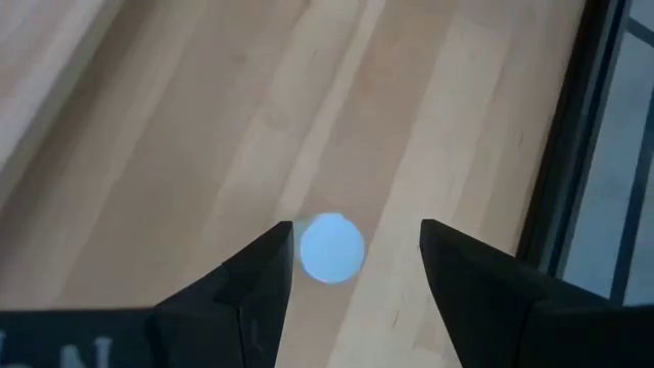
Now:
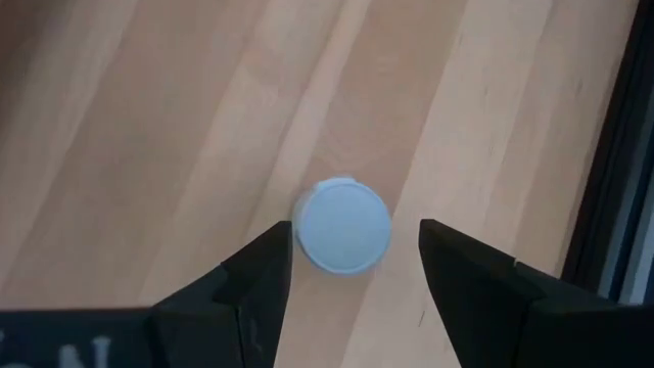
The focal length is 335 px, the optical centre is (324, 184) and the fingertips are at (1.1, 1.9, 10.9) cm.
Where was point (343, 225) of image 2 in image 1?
[336, 246]
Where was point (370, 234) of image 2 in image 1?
[355, 252]
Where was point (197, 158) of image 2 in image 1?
[219, 190]
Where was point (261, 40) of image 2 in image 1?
[272, 97]
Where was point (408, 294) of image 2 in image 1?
[384, 302]
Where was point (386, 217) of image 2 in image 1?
[361, 239]
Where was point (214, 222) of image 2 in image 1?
[230, 240]
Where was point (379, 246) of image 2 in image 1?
[358, 261]
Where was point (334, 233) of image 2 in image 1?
[329, 252]
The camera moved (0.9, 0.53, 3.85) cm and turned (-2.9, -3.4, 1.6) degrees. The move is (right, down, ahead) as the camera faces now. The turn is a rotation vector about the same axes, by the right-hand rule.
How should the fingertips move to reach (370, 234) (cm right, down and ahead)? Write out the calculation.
Same point in image 1: (355, 252)
Lens distortion: small
With the camera's turn undone = (355, 252) rotated by (2.9, 3.4, -1.6) degrees = (376, 234)
Shift in x = 376 − 370 = 6 px, too small to triangulate
Estimated depth ≈ 9.6 cm
Right of the camera = (x − centre x) × depth / focal length = (370 − 324) × 9.6 / 335 = 1.3 cm
Down from the camera = (y − centre y) × depth / focal length = (234 − 184) × 9.6 / 335 = 1.4 cm
From the fingertips = (right, down, depth) − fingertips = (1.3, 1.4, 9.6) − (1.1, 1.9, 10.9) = (0.2, -0.5, -1.3) cm
Would closing now pinch that exact spot? yes
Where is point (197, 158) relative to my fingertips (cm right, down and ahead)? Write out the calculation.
Same point in image 1: (219, 190)
Lens distortion: small
With the camera's turn undone = (219, 190) rotated by (2.9, 3.4, -1.6) degrees = (240, 176)
Shift in x = 240 − 197 = 43 px
Pixels from centre = 240 − 324 = -84 px
Depth = (focal length × move right − pixels from centre × move ahead) / shift = (335 × 0.9 − (-84) × 3.85) / 43 = (301.5 − (-323.4)) / 43 = 624.9 / 43 = 14.5 cm
Right of the camera = (x − centre x) × depth / focal length = (197 − 324) × 14.5 / 335 = -5.5 cm
Down from the camera = (y − centre y) × depth / focal length = (158 − 184) × 14.5 / 335 = -1.1 cm
From the fingertips = (right, down, depth) − fingertips = (-5.5, -1.1, 14.5) − (1.1, 1.9, 10.9) = (-6.6, -3.0, 3.6) cm
Would closing now pinch that exact spot? no
